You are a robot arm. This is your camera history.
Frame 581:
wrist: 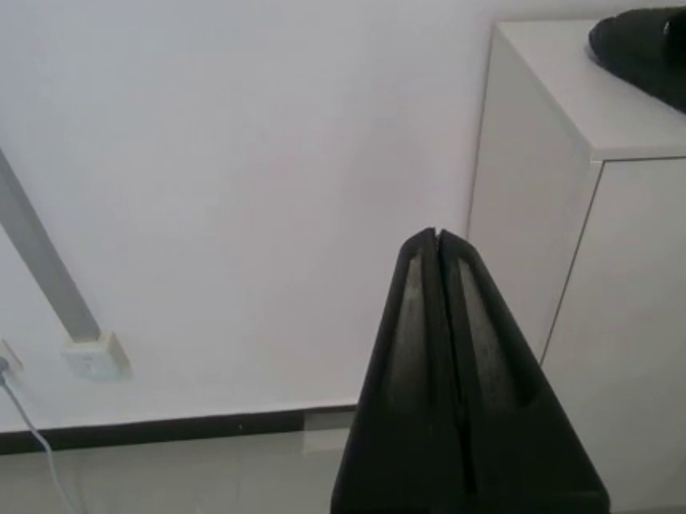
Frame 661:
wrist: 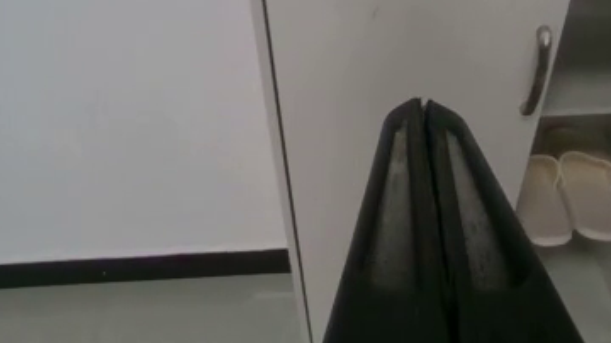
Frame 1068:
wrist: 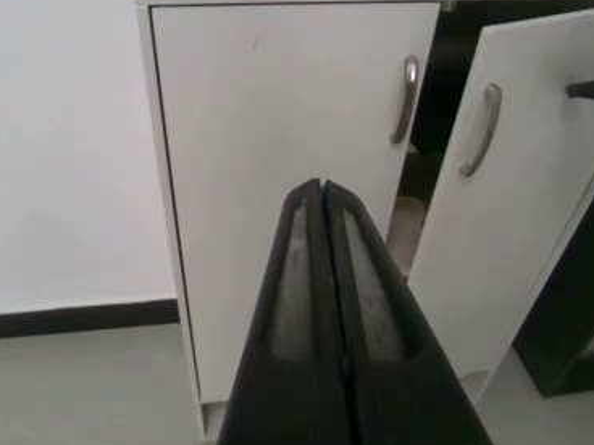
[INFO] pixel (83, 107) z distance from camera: 29.2 in
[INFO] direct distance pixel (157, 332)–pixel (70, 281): 8.0 in
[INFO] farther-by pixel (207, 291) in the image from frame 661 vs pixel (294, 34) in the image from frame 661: 26.8 in
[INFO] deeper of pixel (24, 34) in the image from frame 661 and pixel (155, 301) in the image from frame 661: pixel (155, 301) in the image from frame 661
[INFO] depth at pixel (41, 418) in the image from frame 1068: 36.5 in
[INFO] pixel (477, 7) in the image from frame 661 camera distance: 16.2 in
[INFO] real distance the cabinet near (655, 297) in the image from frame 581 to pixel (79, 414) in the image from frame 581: 37.2 in
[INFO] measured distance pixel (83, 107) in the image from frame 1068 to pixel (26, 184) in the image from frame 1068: 6.8 in
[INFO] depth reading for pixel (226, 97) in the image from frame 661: 32.6 in
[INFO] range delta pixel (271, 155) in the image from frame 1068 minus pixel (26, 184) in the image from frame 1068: -11.9 in
